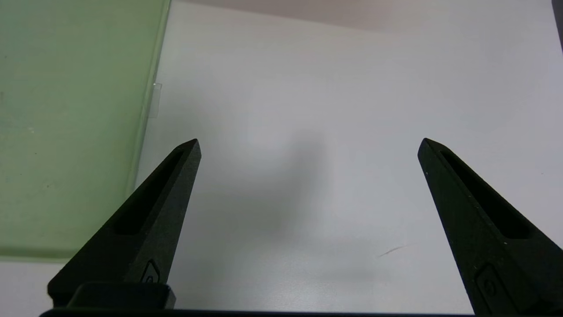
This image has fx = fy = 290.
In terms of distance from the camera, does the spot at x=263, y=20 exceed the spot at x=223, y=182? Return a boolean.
true
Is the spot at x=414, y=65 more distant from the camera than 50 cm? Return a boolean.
false
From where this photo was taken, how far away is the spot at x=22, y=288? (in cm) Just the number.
18
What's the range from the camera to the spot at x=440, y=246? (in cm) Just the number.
23
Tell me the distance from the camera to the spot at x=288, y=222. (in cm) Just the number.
22
